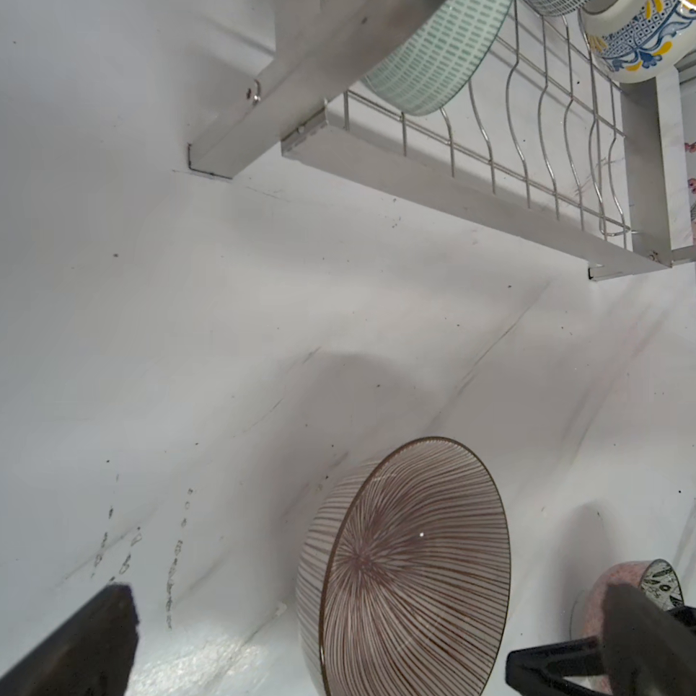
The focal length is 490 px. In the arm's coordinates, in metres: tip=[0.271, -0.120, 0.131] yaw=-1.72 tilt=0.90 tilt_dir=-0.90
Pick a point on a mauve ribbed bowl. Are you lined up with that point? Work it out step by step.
Mauve ribbed bowl: at (403, 583)
Going straight down, the gripper lands at: (154, 519)
Error right in the image ≈ 0.122 m
Error up in the image ≈ -0.044 m
Image right, in the arm's axes = (cos(yaw), sin(yaw)) = (cos(-1.72), sin(-1.72)) = (-0.149, -0.989)
Image up, in the arm's axes = (-sin(yaw), cos(yaw)) = (0.989, -0.149)
Move = error right · image right + error up · image up = 0.122 · (-0.149, -0.989) + (-0.044) · (0.989, -0.149) = (-0.062, -0.114) m
Target = tip + move = (0.271, -0.120) + (-0.062, -0.114) = (0.209, -0.234) m
Length of the move = √((-0.062)² + (-0.114)²) = 0.130 m
Lined up (within 0.02 m)? 0.130 ≥ 0.02, so no
